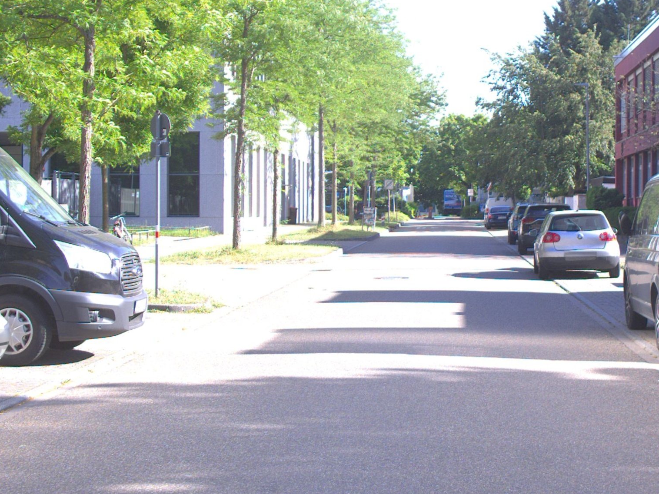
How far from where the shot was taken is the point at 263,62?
39702 millimetres

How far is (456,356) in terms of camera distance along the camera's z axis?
14823mm

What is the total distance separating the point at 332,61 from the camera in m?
40.8

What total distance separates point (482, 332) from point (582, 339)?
1229 mm

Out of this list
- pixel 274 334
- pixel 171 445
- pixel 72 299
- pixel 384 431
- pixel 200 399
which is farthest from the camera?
pixel 274 334

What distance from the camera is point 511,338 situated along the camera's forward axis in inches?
669

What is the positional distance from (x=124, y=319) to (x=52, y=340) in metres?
0.71

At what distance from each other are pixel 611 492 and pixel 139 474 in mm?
2656

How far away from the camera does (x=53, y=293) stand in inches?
573

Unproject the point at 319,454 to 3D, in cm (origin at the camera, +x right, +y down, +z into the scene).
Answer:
(-6, 126, 909)

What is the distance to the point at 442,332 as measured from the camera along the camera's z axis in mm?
17634

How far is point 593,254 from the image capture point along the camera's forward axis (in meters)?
31.5

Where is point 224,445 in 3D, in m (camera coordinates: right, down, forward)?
(-0.66, 1.25, 9.44)

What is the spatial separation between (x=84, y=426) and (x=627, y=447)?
3.69 meters

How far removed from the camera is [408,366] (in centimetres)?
1387

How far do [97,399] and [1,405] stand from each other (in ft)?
2.43

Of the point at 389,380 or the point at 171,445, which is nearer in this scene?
the point at 171,445

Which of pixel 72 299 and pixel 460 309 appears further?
pixel 460 309

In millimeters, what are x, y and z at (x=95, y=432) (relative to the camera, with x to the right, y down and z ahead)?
(-1580, 1243, 10100)

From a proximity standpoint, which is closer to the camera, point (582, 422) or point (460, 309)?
point (582, 422)

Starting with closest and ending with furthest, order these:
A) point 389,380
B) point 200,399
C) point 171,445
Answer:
point 171,445 → point 200,399 → point 389,380

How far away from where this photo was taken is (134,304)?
14499 millimetres

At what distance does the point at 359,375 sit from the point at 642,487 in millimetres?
5084
